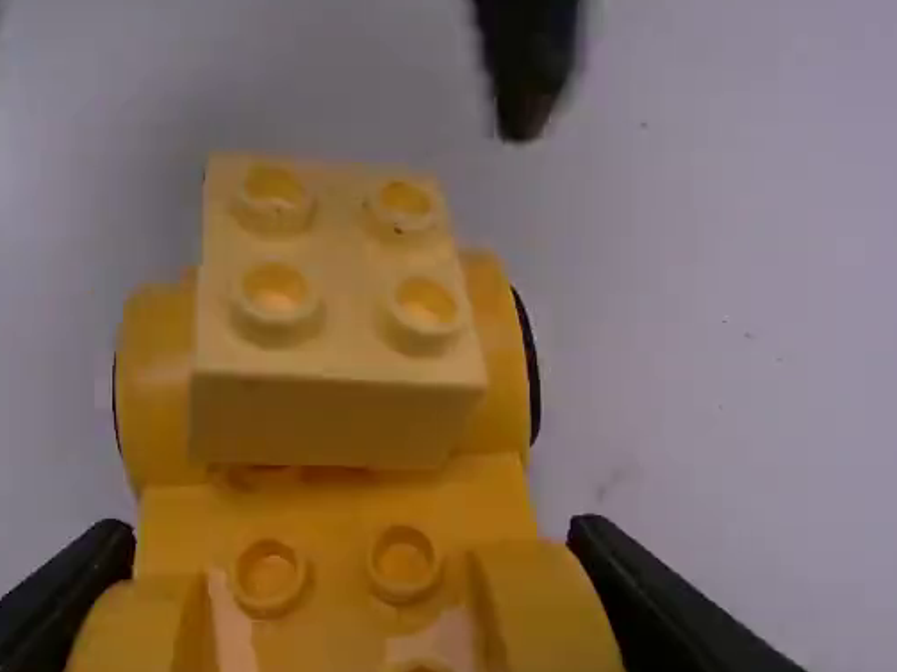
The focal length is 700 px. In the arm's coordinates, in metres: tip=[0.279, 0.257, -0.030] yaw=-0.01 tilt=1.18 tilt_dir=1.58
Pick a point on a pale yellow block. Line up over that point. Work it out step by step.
Pale yellow block: at (325, 303)
Where the gripper would land: (358, 558)
Error right in the picture ≈ -0.001 m
Error up in the picture ≈ 0.014 m
Picture right, in the arm's axes = (cos(yaw), sin(yaw)) = (cos(-0.01), sin(-0.01)) = (1.000, -0.010)
Picture up, in the arm's axes = (-sin(yaw), cos(yaw)) = (0.010, 1.000)
Move = error right × picture right + error up × picture up = -0.001 × (1.000, -0.010) + 0.014 × (0.010, 1.000) = (-0.001, 0.014) m
Target = tip + move = (0.279, 0.257) + (-0.001, 0.014) = (0.278, 0.271) m
Length of the move = √((-0.001)² + 0.014²) = 0.014 m
Lined up before the move (within 0.02 m)? 0.014 < 0.02, so yes
